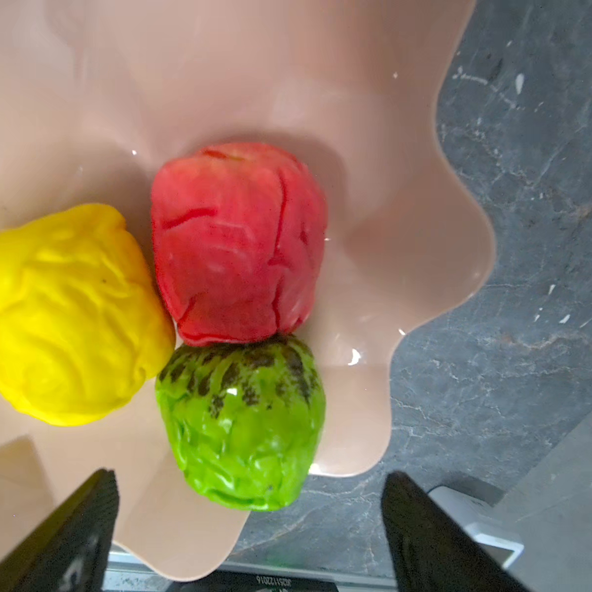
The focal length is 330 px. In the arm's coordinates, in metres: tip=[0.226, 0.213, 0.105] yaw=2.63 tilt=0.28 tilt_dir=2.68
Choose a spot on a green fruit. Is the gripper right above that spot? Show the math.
Green fruit: pixel (240, 425)
Where the gripper would land: (239, 454)
Error right in the picture ~ 0.001 m
Error up in the picture ~ 0.007 m
Picture right, in the arm's axes = (cos(yaw), sin(yaw)) = (cos(2.63), sin(2.63)) = (-0.872, 0.490)
Picture up, in the arm's axes = (-sin(yaw), cos(yaw)) = (-0.490, -0.872)
Move = error right * picture right + error up * picture up = 0.001 * (-0.872, 0.490) + 0.007 * (-0.490, -0.872) = (-0.004, -0.006) m
Goal = tip + move = (0.226, 0.213) + (-0.004, -0.006) = (0.222, 0.207) m
Distance to move = sqrt((-0.004)**2 + (-0.006)**2) = 0.007 m
Lined up (within 0.02 m)? 0.007 < 0.02, so yes
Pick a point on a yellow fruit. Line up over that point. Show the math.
Yellow fruit: pixel (61, 312)
Where the gripper would land: (239, 454)
Error right in the picture ~ -0.046 m
Error up in the picture ~ 0.041 m
Picture right, in the arm's axes = (cos(yaw), sin(yaw)) = (cos(2.63), sin(2.63)) = (-0.872, 0.490)
Picture up, in the arm's axes = (-sin(yaw), cos(yaw)) = (-0.490, -0.872)
Move = error right * picture right + error up * picture up = -0.046 * (-0.872, 0.490) + 0.041 * (-0.490, -0.872) = (0.020, -0.058) m
Goal = tip + move = (0.226, 0.213) + (0.020, -0.058) = (0.246, 0.155) m
Distance to move = sqrt(0.020**2 + (-0.058)**2) = 0.061 m
Already lined up (within 0.02 m)? 0.061 >= 0.02, so no
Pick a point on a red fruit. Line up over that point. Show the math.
Red fruit: pixel (240, 245)
Where the gripper would land: (239, 454)
Error right in the picture ~ 0.006 m
Error up in the picture ~ 0.056 m
Picture right, in the arm's axes = (cos(yaw), sin(yaw)) = (cos(2.63), sin(2.63)) = (-0.872, 0.490)
Picture up, in the arm's axes = (-sin(yaw), cos(yaw)) = (-0.490, -0.872)
Move = error right * picture right + error up * picture up = 0.006 * (-0.872, 0.490) + 0.056 * (-0.490, -0.872) = (-0.033, -0.046) m
Goal = tip + move = (0.226, 0.213) + (-0.033, -0.046) = (0.193, 0.167) m
Distance to move = sqrt((-0.033)**2 + (-0.046)**2) = 0.057 m
Already lined up (within 0.02 m)? 0.057 >= 0.02, so no
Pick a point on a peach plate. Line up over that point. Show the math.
Peach plate: pixel (4, 102)
Where the gripper would land: (239, 454)
Error right in the picture ~ -0.059 m
Error up in the picture ~ 0.092 m
Picture right, in the arm's axes = (cos(yaw), sin(yaw)) = (cos(2.63), sin(2.63)) = (-0.872, 0.490)
Picture up, in the arm's axes = (-sin(yaw), cos(yaw)) = (-0.490, -0.872)
Move = error right * picture right + error up * picture up = -0.059 * (-0.872, 0.490) + 0.092 * (-0.490, -0.872) = (0.006, -0.109) m
Goal = tip + move = (0.226, 0.213) + (0.006, -0.109) = (0.232, 0.104) m
Distance to move = sqrt(0.006**2 + (-0.109)**2) = 0.109 m
Already lined up (within 0.02 m)? 0.109 >= 0.02, so no
